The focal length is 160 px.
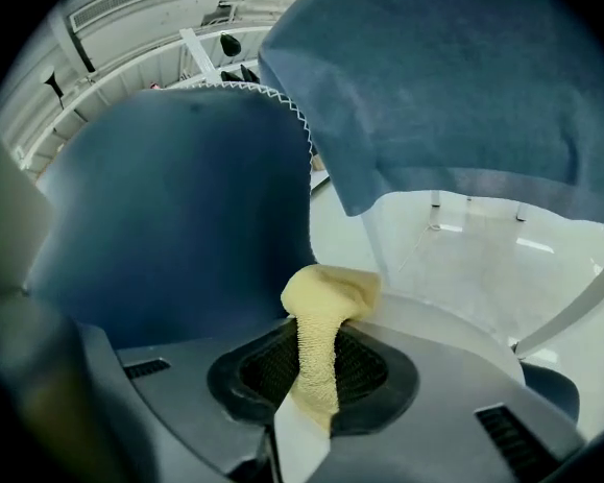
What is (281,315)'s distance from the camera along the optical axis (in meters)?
0.206

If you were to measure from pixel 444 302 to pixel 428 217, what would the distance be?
0.513 metres

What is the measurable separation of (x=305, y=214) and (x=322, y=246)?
2.788 feet

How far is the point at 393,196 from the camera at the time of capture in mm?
1018

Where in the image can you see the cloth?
[327,302]

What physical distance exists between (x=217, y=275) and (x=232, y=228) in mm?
53

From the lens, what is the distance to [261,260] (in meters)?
0.177

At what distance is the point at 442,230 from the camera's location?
2.050 ft

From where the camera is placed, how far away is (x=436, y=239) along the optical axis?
613 mm

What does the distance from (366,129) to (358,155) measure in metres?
0.040

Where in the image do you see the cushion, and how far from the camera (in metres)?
(176, 213), 0.128 metres

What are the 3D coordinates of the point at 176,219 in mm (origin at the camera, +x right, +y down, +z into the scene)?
(-119, -20, 129)

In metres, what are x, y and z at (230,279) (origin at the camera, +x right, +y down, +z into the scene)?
(-0.079, 0.041, 0.165)

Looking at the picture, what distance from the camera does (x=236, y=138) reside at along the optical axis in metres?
0.129

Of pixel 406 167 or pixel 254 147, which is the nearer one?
pixel 254 147

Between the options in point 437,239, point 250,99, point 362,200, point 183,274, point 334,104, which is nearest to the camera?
point 250,99

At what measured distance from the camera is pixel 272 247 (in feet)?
0.592

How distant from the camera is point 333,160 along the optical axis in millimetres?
211
